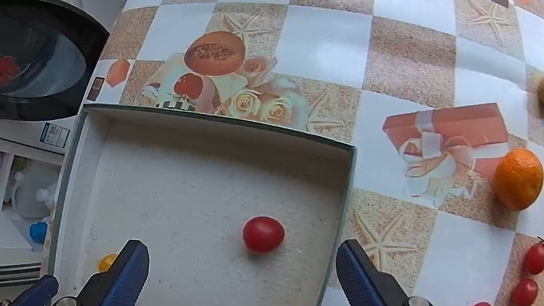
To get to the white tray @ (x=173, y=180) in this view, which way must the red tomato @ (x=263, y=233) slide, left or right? Left.
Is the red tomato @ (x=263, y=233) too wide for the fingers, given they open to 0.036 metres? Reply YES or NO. NO.
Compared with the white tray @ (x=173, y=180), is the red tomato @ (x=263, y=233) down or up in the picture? Down.
